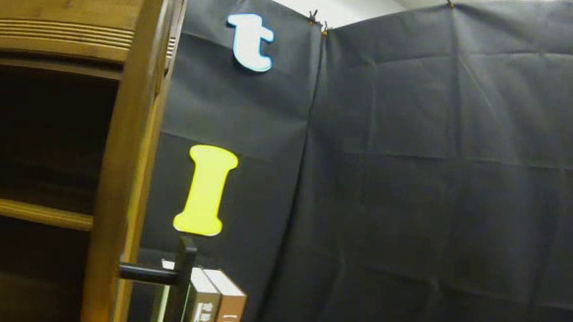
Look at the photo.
### Is the point at (279,164) in excess of 2000 mm from the lens?
no

### Determine whether the point at (333,74) or the point at (17,11) is closer to the camera.
point at (17,11)

### Which one is closer to the lens, the point at (168,147) or the point at (260,177), in this image?
point at (168,147)

### camera to the point at (349,190) distance pls
I need it in millimeters. Digits only.
1080

### Distance of the point at (358,158) from the lens? I need it in millimeters. Digits only.
1091

### What distance separates the point at (333,74) from the point at (279,164)? I need it in millimeters. Digits only.
489

